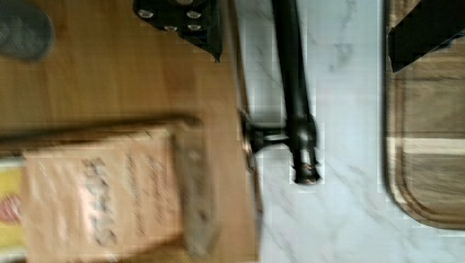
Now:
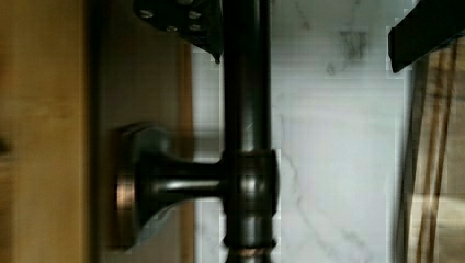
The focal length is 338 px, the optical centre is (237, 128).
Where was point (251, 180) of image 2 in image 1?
[304, 131]
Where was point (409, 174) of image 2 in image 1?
[385, 126]
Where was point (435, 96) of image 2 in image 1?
[395, 79]
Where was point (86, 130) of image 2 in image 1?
[237, 110]
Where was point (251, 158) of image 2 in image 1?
[302, 120]
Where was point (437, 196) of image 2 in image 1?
[402, 137]
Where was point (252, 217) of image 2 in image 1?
[306, 149]
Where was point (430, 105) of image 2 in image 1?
[393, 84]
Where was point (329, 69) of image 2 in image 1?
[330, 68]
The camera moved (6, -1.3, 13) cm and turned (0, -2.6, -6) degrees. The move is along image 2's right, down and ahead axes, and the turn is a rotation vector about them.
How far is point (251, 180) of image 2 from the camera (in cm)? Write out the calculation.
In image 1: (304, 131)
Lens distortion: small
With the camera's turn undone = (304, 131) rotated by (0, 2.6, 6) degrees = (319, 139)
Parallax in x = 319 − 251 = 68 px
Pixels from centre = 319 − 237 = 82 px
Depth = (focal length × move right − pixels from centre × move ahead) ÷ parallax = (338 × 6 − 82 × 13) ÷ 68 = (2028 − 1066) ÷ 68 = 962 ÷ 68 = 14.1 cm
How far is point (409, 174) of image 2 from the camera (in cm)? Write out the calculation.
In image 1: (385, 126)
Lens distortion: small
With the camera's turn undone = (385, 126) rotated by (0, 2.6, 6) degrees = (403, 143)
Parallax in y = 143 − 174 = -31 px
Pixels from centre = 143 − 128 = 15 px
Depth = (focal length × move down − pixels from centre × move ahead) ÷ parallax = (338 × (-1.3) − 15 × 13) ÷ (-31) = (-439.4 − 195) ÷ (-31) = -634.4 ÷ (-31) = 20.5 cm
